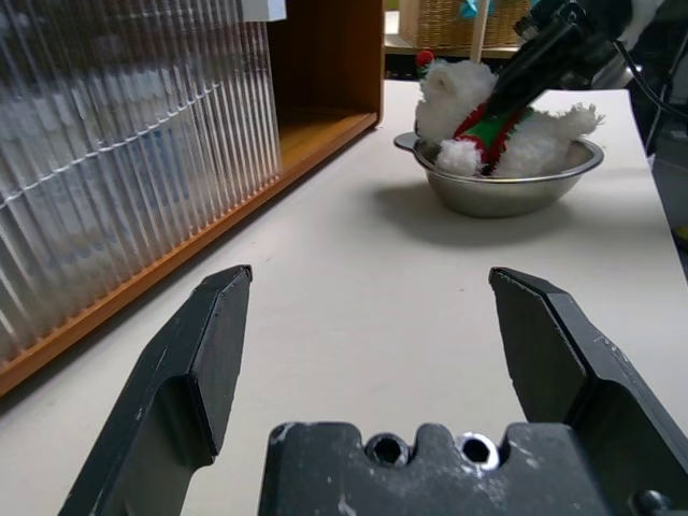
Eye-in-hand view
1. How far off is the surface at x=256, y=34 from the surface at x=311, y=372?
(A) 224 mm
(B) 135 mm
(A)
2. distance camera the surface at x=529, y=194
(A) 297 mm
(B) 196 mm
(A)
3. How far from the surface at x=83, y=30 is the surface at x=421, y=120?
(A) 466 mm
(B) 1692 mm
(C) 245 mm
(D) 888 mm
(C)
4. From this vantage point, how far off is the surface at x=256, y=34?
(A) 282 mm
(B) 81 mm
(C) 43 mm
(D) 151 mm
(A)
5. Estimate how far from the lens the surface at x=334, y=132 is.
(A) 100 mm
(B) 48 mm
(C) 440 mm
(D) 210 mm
(C)
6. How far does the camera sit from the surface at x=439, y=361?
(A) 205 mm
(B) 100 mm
(A)
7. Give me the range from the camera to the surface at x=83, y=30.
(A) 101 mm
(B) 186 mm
(B)
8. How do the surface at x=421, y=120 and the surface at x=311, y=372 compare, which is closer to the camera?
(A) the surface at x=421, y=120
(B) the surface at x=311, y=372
(B)
